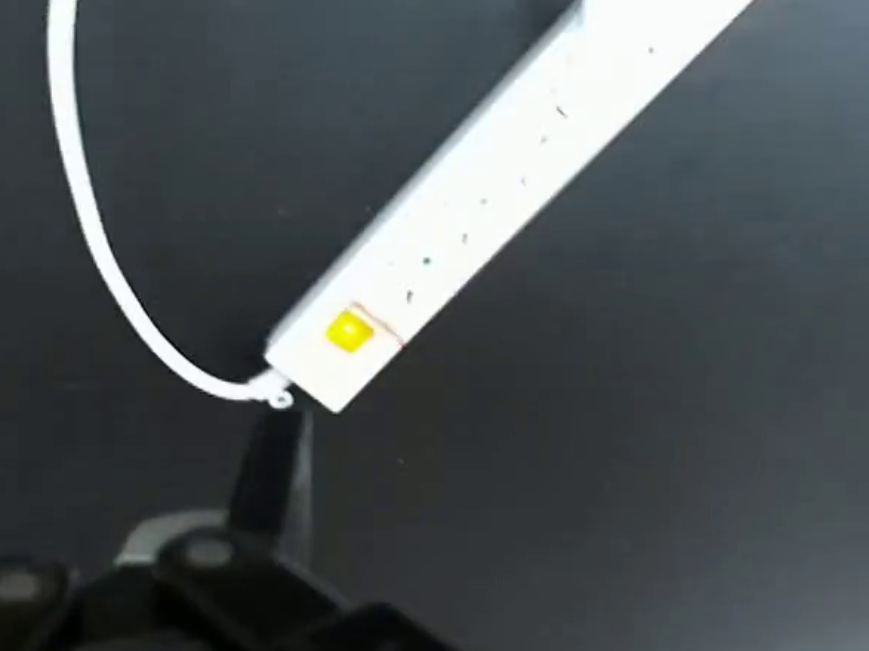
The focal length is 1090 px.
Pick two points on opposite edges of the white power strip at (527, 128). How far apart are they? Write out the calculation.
True size ≈ 5.6 cm
Edge pixels: (493, 94), (574, 175)
Apparent size = √((574 - 493)² + (175 - 94)²) = 115 px
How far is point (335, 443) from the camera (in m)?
0.616
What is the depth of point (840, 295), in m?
0.576
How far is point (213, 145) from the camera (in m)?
0.548
